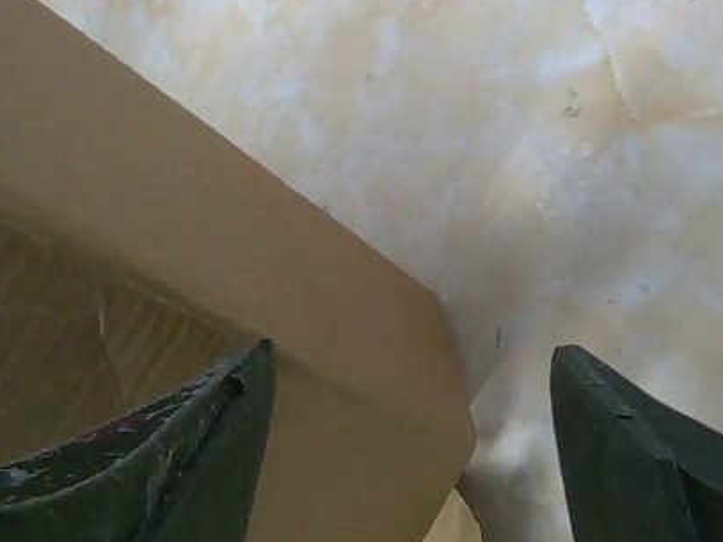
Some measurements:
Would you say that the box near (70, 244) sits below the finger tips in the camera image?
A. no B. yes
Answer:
A
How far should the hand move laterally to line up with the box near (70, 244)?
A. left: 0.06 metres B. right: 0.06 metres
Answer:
A
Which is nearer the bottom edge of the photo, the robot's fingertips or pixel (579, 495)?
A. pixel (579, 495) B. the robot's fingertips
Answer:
A
